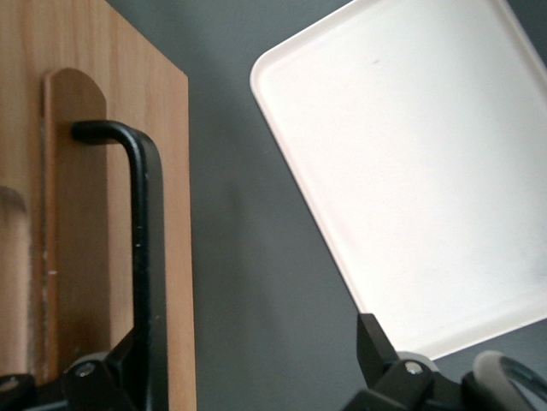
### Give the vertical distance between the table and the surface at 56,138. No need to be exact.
Approx. 26 cm

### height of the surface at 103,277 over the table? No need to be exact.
Approx. 25 cm

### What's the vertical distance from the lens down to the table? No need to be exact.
Approx. 38 cm

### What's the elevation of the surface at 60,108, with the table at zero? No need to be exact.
Approx. 26 cm

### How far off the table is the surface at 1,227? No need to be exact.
Approx. 28 cm

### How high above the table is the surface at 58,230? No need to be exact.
Approx. 27 cm

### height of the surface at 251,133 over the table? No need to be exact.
Approx. 0 cm

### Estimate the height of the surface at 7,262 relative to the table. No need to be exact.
Approx. 28 cm

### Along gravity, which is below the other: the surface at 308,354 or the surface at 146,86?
The surface at 308,354

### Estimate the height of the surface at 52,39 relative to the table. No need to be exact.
Approx. 26 cm

